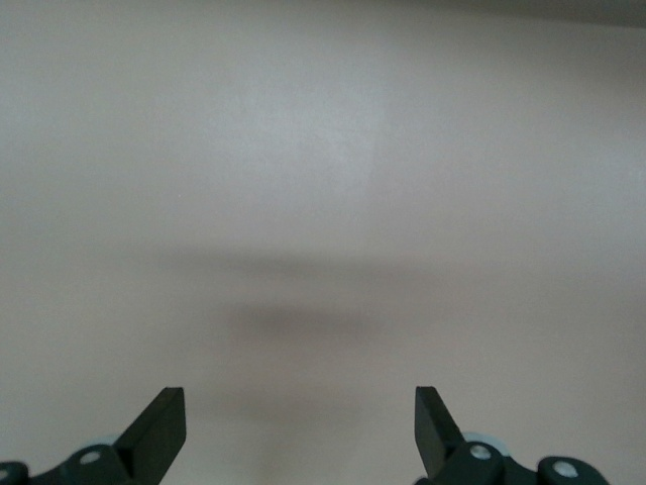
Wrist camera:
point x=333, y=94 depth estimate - 0.533 m.
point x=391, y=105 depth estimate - 0.539 m.
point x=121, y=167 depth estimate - 0.538 m.
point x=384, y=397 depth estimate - 0.617 m.
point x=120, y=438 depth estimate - 0.117 m.
